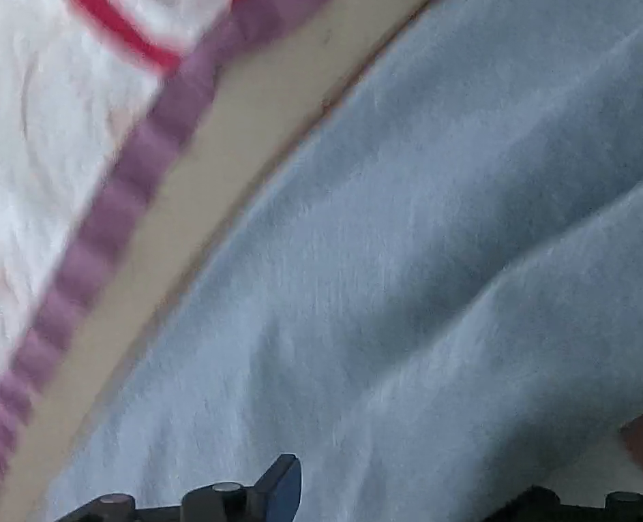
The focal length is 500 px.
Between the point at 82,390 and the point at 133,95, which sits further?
the point at 82,390

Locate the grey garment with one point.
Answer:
(476, 185)

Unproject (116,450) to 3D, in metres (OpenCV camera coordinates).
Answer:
(-0.197, 0.170, 0.430)

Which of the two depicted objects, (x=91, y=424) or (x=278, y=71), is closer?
(x=278, y=71)

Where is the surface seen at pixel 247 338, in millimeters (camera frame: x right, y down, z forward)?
(-48, 49, 324)

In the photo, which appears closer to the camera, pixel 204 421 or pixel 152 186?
pixel 204 421

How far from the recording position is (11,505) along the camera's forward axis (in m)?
0.544

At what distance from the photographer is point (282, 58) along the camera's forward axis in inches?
14.37

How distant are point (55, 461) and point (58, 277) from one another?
0.270 metres

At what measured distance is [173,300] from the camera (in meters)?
0.456

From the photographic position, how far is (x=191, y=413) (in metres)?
0.340

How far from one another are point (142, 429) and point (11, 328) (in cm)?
16.6

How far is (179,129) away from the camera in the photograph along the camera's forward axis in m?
0.374

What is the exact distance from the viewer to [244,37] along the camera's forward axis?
330 mm

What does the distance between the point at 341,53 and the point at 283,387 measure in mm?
256

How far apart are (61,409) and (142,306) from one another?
0.168m

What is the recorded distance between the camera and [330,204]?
321 mm

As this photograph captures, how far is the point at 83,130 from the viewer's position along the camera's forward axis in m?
0.351
